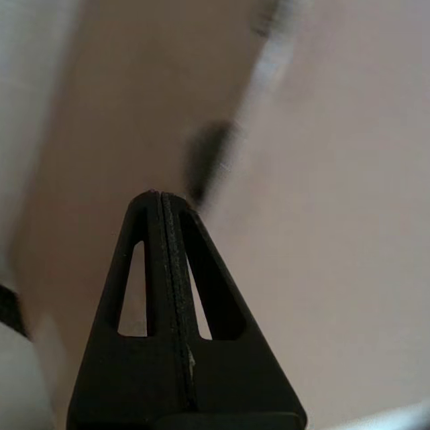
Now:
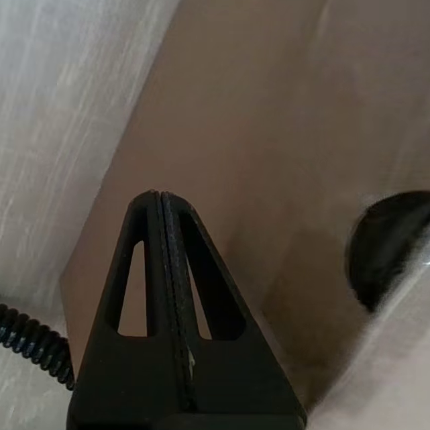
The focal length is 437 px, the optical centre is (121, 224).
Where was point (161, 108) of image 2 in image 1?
[80, 72]
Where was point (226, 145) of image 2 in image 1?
[130, 92]
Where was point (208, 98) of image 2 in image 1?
[116, 58]
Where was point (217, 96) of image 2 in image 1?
[122, 56]
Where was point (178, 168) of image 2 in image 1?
[97, 117]
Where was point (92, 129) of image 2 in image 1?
[23, 96]
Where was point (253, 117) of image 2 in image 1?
[147, 66]
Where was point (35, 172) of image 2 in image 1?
out of view
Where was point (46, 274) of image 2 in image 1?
out of view
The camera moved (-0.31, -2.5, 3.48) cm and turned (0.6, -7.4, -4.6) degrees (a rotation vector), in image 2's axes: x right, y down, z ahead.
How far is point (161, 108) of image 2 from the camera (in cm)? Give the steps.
In image 1: (80, 72)
Lens distortion: small
With the camera's turn undone = (80, 72) rotated by (-0.6, 7.4, 4.6) degrees = (149, 77)
Parallax in y = 77 - 108 = -31 px
Pixels from centre = 77 - 224 = -147 px
Depth = (focal length * move down - pixels from centre * move ahead) / parallax = (437 * (-2.5) - (-147) * 3.48) / (-31) = (-1092.5 - (-511.56)) / (-31) = -580.94 / (-31) = 18.7 cm
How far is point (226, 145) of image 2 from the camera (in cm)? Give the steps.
In image 1: (130, 92)
Lens distortion: small
With the camera's turn undone = (130, 92) rotated by (-0.6, 7.4, 4.6) degrees = (197, 99)
Parallax in y = 99 - 145 = -46 px
Pixels from centre = 99 - 224 = -125 px
Depth = (focal length * move down - pixels from centre * move ahead) / parallax = (437 * (-2.5) - (-125) * 3.48) / (-46) = (-1092.5 - (-435)) / (-46) = -657.5 / (-46) = 14.3 cm
